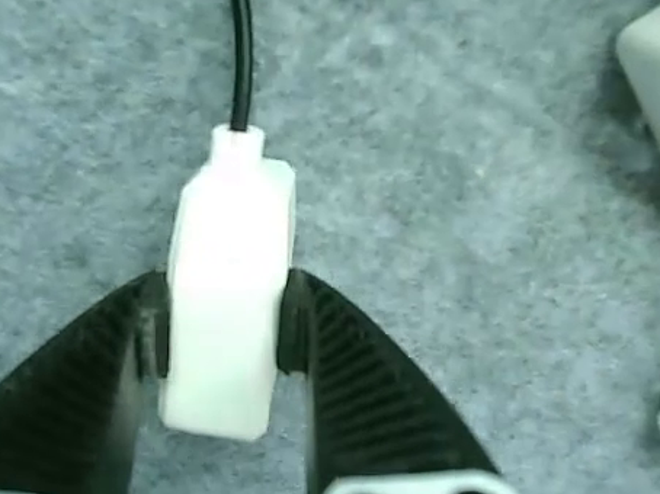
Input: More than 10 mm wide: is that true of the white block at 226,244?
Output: yes
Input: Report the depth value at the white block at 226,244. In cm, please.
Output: Depth: 12.0 cm.
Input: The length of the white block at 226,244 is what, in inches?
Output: 2.2 in, roughly.
